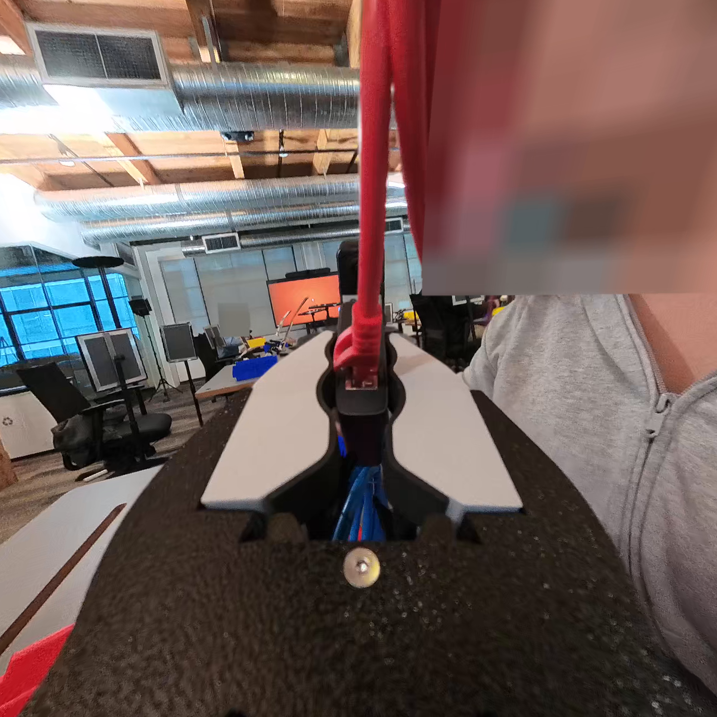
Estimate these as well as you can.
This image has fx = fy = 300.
The surface at [81, 83] and the surface at [617, 512]: which one is nearer to the camera? Use a full sentence. Answer: In this photo, of the surface at [81, 83] and the surface at [617, 512], the one closer to the camera is the surface at [617, 512].
Let me know the depth of the surface at [461, 438]. Use a full sentence. Answer: Looking through the camera, the surface at [461, 438] is about 0.08 m away.
What is the Euclidean distance between the surface at [12, 336] and the surface at [350, 104]? Use a full sentence. Answer: distance from the surface at [12, 336] to the surface at [350, 104] is roughly 5.58 m
